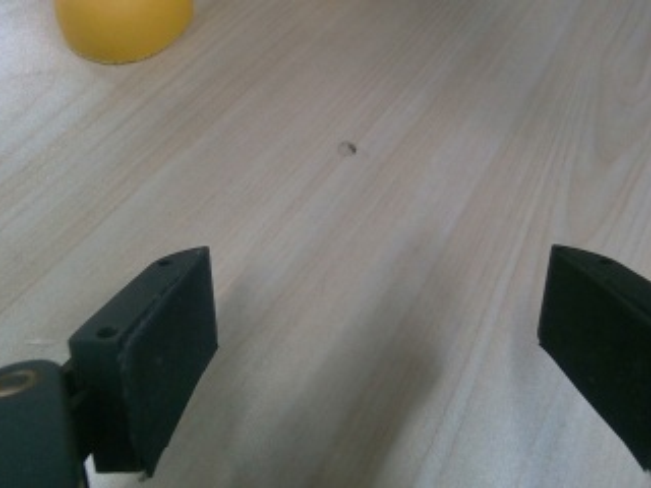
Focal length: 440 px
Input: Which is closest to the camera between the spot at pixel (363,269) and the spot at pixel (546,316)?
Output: The spot at pixel (546,316) is the nearer one.
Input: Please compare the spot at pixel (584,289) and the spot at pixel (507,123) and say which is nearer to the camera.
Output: Going with the spot at pixel (584,289).
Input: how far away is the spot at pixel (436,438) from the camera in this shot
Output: About 112 millimetres.
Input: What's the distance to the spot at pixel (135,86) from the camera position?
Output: Somewhere near 142 millimetres.
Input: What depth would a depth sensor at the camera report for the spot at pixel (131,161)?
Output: Close to 130 millimetres.
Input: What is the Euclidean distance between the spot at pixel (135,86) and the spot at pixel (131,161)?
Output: It comes to 29 millimetres.
